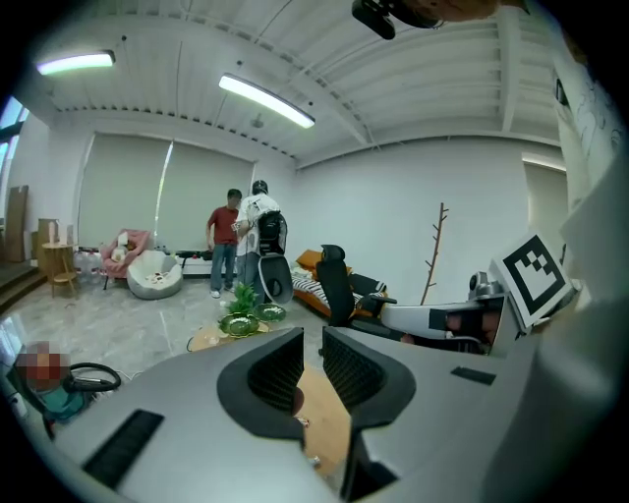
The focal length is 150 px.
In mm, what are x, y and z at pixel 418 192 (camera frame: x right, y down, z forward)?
(1385, -796, 1641)

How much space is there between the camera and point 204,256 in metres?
2.54

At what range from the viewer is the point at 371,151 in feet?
6.88

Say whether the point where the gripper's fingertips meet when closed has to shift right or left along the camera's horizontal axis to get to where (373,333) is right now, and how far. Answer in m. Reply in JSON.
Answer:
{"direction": "right", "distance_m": 0.365}

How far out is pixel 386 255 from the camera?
197.6cm

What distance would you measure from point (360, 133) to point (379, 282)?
219.8 centimetres

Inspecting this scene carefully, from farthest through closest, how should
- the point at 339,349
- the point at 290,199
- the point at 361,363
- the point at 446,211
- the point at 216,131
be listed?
the point at 290,199 → the point at 216,131 → the point at 446,211 → the point at 339,349 → the point at 361,363

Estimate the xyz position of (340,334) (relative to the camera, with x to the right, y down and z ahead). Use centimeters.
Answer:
(1.9, 5.6, 9.3)

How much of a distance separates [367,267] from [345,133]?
7.476 ft

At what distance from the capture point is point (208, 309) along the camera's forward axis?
65.62 inches

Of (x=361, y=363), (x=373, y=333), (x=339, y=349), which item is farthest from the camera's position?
(x=373, y=333)

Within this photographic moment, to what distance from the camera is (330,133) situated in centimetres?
215.2

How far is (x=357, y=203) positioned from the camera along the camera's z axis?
2323 millimetres

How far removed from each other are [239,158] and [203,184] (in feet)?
3.05

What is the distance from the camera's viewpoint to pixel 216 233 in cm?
200.8

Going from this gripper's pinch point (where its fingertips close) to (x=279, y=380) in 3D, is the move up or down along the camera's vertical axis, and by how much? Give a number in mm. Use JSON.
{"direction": "down", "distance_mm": 28}

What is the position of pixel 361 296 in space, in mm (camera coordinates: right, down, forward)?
(666, 612, 1961)

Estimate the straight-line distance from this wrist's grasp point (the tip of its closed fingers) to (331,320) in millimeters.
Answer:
1109

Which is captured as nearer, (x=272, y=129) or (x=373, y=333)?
(x=373, y=333)

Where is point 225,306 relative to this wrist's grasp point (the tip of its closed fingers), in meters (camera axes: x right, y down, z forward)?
(-0.532, 0.269, 0.675)

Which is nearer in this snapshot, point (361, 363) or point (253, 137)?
point (361, 363)

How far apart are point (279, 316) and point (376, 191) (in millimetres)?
2182

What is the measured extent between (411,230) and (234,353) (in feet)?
7.08

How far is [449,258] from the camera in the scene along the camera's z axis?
1.39m

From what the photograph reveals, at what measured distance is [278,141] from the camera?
8.621 ft

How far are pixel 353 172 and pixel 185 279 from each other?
145.06 inches

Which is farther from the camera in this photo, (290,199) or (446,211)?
(290,199)
